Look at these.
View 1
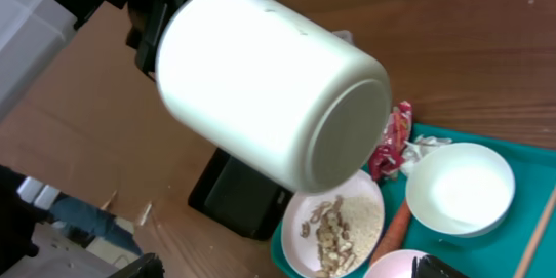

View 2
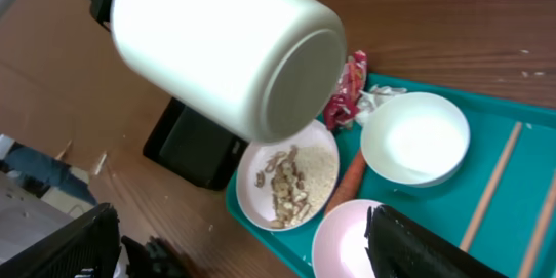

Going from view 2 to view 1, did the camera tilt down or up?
Up.
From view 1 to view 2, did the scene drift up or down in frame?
Up.
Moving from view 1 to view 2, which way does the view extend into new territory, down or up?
Down.
